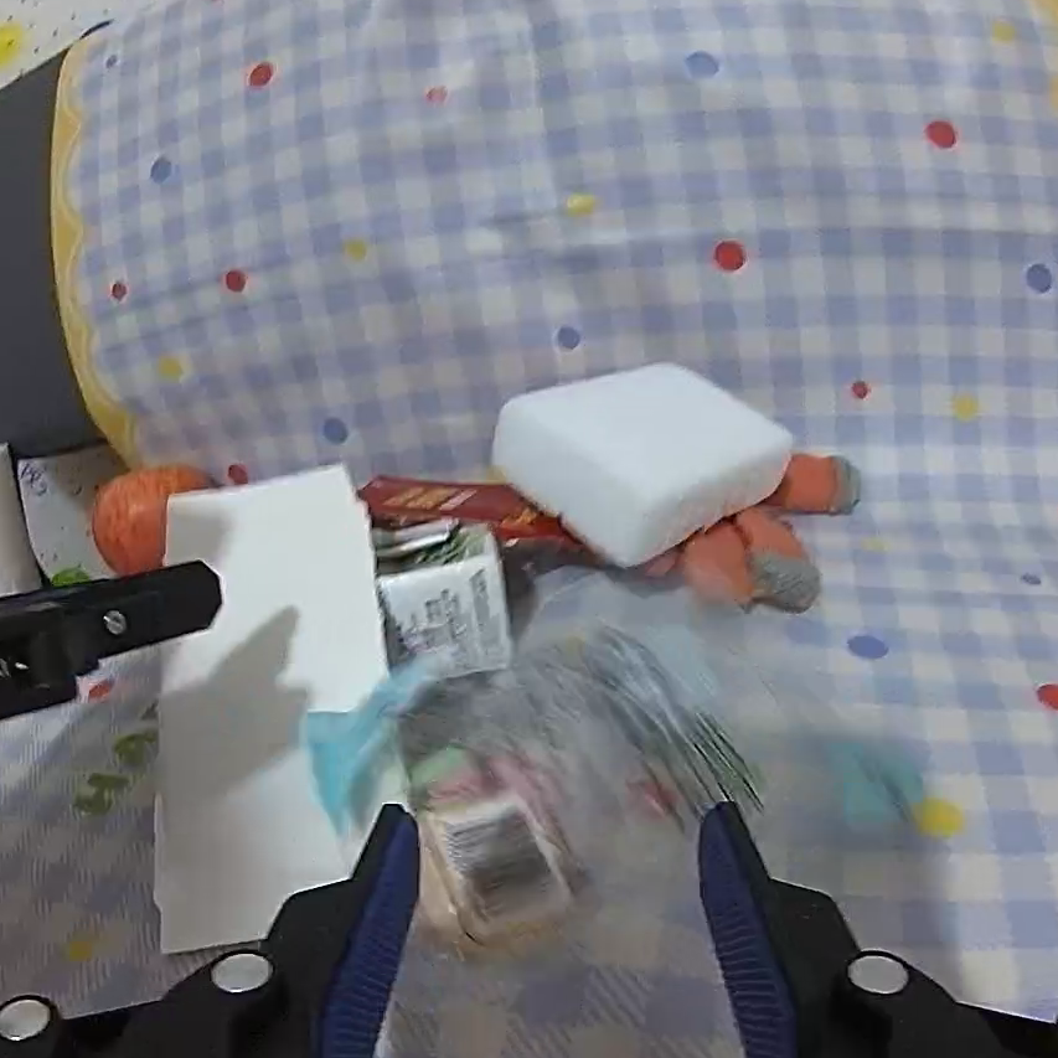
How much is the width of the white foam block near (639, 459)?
It's about 8 cm across.
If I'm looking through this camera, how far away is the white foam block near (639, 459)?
Roughly 25 cm from the viewpoint.
